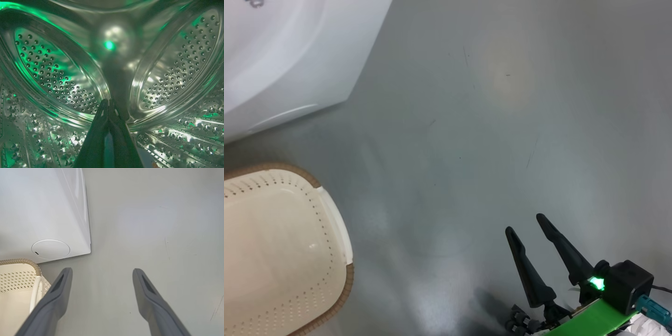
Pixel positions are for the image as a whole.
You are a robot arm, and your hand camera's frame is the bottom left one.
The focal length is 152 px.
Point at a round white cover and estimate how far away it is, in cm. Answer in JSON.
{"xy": [50, 249], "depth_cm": 43.6}
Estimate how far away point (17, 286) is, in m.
0.47
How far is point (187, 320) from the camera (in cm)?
34.2
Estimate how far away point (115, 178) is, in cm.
67.1
